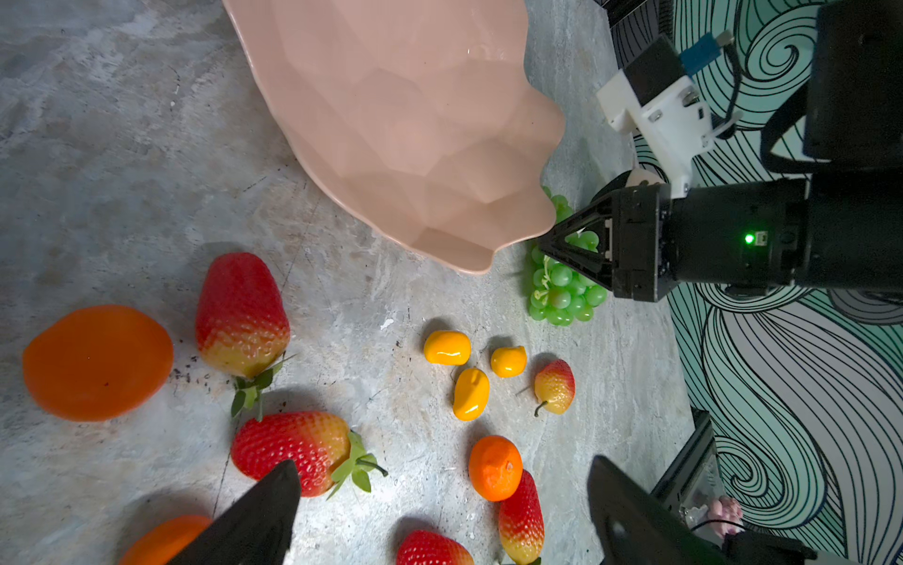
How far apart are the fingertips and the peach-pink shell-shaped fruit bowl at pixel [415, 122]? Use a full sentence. The Euclidean distance from the gripper fingertips to the peach-pink shell-shaped fruit bowl at pixel [415, 122] is 9.7 inches.
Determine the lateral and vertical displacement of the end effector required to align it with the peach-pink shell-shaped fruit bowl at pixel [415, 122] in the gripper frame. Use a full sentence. To line the gripper up with the peach-pink shell-shaped fruit bowl at pixel [415, 122] in its own frame, it should move 0.9 inches left and 3.3 inches up.
